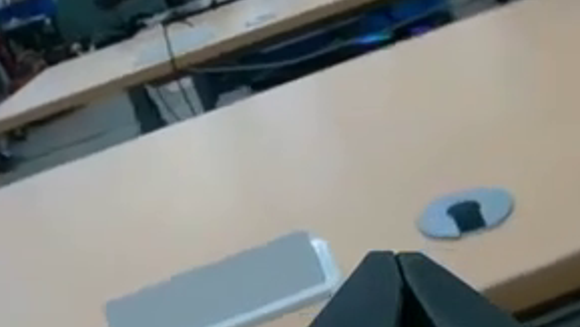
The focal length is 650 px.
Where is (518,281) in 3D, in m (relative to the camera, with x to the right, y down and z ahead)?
(0.146, 0.075, 0.403)

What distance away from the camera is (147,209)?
747 mm

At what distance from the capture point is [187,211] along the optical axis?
69.7cm

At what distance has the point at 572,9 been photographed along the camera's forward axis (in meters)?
0.930

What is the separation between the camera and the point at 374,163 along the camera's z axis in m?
0.650

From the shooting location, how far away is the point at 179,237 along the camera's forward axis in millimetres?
641

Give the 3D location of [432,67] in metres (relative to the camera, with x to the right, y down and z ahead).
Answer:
(0.200, -0.134, 0.896)

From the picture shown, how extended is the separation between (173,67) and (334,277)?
1050mm

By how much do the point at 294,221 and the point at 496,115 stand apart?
241 millimetres

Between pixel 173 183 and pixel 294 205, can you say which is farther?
pixel 173 183

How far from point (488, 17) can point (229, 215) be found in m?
0.625

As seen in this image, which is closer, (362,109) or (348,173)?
(348,173)

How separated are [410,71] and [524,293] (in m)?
0.549

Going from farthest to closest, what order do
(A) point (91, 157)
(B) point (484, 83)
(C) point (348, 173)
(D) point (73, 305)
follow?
(A) point (91, 157) > (B) point (484, 83) > (C) point (348, 173) > (D) point (73, 305)

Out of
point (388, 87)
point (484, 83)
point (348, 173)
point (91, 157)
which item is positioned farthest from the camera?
point (91, 157)

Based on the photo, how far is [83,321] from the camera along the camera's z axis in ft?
1.793

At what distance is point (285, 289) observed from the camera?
1.544 ft

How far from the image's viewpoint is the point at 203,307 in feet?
1.558

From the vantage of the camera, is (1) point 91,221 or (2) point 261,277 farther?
(1) point 91,221

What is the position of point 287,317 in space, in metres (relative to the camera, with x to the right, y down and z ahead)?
(-0.001, 0.107, 0.450)

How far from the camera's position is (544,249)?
42.0 cm

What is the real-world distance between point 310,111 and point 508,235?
0.476m

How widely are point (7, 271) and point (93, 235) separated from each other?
0.095m
